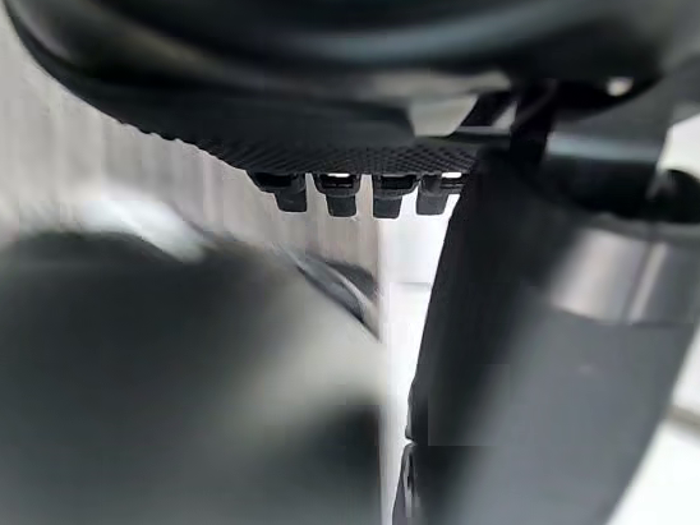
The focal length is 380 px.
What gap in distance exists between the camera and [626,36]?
0.044 meters

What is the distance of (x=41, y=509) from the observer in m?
0.141

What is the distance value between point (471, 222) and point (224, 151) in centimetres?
4.8

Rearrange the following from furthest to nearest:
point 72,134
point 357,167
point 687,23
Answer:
point 72,134 > point 357,167 > point 687,23

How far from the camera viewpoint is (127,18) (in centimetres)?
4.7

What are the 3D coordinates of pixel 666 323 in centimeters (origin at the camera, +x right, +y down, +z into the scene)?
(3.7, 0.7, 4.3)

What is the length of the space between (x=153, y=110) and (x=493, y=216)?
0.054m

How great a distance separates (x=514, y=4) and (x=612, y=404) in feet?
0.161

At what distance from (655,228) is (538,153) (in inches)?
0.66

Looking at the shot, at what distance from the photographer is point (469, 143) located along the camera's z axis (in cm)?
6.7

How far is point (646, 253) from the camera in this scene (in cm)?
4.0

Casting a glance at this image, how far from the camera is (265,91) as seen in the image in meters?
0.055

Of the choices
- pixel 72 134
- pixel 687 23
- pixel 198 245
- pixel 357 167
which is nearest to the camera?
pixel 687 23

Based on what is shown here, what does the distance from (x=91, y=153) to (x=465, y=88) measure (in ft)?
2.237

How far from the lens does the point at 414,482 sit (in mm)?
72

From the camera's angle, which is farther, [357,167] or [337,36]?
[357,167]

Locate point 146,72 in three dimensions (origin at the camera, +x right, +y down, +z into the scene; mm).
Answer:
(-28, -26, 54)

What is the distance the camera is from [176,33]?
0.048 metres

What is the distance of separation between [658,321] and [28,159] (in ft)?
2.456

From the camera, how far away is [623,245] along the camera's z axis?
0.040 m

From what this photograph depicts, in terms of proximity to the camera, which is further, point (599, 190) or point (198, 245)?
point (198, 245)

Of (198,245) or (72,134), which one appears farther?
(72,134)

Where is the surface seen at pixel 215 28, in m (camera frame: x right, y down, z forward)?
(-0.016, -0.028, 0.048)
